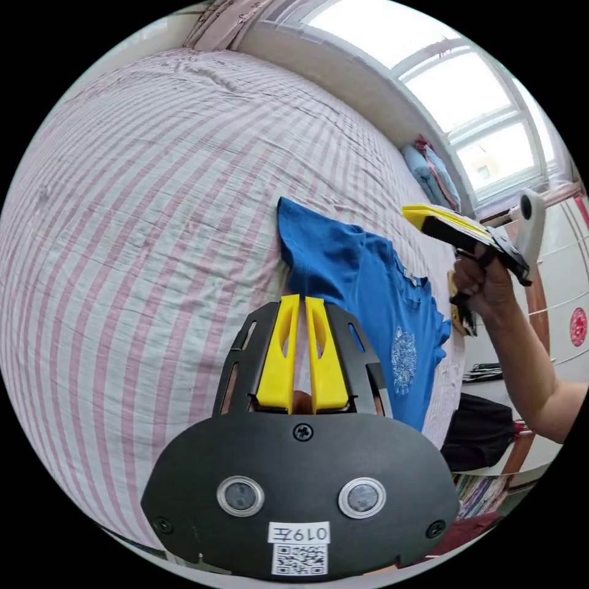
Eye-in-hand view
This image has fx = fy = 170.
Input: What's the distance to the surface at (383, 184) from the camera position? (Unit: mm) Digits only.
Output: 468
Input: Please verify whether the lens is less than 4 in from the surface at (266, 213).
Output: No.
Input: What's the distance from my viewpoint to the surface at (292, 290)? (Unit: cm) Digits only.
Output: 22
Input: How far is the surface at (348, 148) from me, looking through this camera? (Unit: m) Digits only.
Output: 0.42
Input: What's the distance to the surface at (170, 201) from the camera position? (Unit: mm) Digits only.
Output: 159
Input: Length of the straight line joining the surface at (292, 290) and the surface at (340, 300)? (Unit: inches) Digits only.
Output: 3
